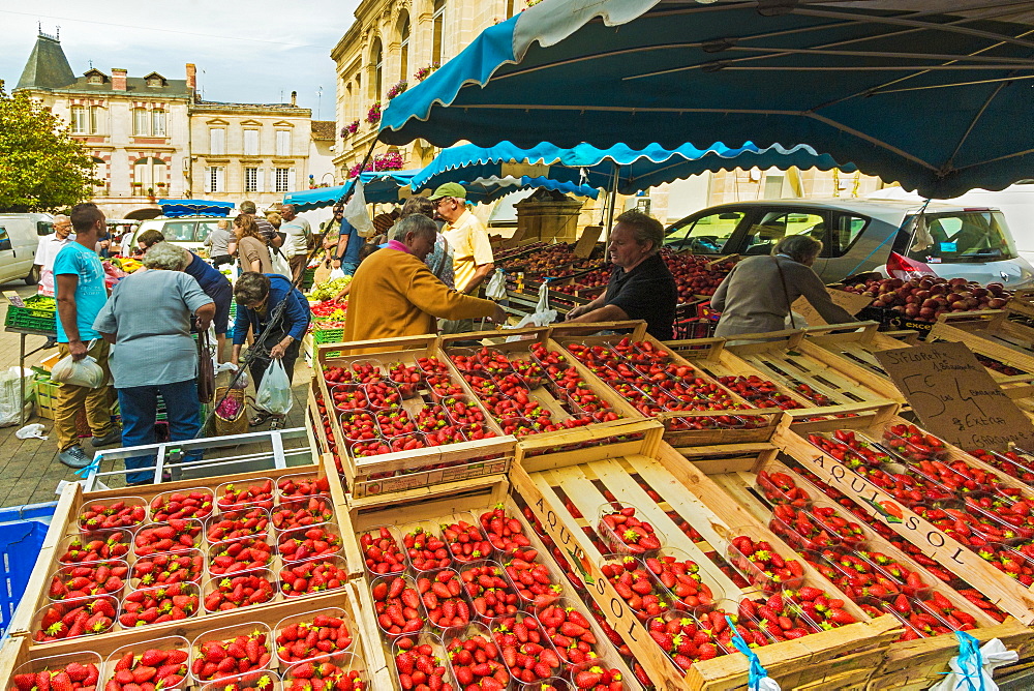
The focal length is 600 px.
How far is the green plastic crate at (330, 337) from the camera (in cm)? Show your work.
Edges: (312, 337), (343, 334)
Real size: about 35.3 cm
Size in pixels = sqrt((343 - 312)^2 + (337 - 334)^2) = 31 px
Depth = focal length * real size / size in pixels = 600 * 35.3 / 31 = 683.2 cm
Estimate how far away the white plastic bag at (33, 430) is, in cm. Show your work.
Edges: (15, 434), (47, 435)
Real size: about 29.1 cm
Size in pixels = sqrt((47 - 15)^2 + (435 - 434)^2) = 32 px
Depth = focal length * real size / size in pixels = 600 * 29.1 / 32 = 545.6 cm
